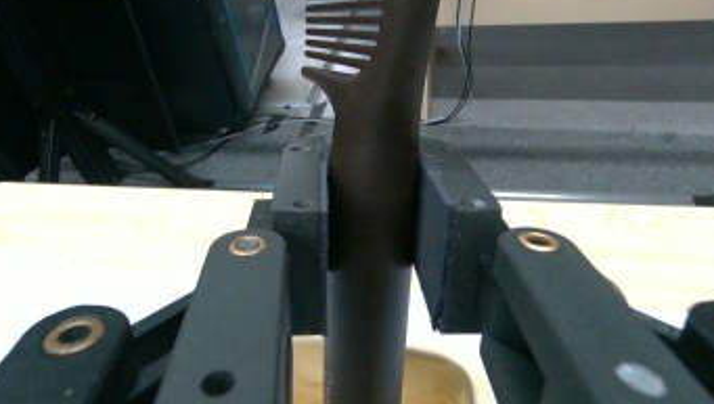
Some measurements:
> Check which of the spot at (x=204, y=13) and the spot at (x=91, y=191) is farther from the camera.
The spot at (x=204, y=13)
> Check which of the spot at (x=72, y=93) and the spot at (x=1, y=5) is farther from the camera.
The spot at (x=72, y=93)
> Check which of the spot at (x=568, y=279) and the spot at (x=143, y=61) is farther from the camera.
The spot at (x=143, y=61)
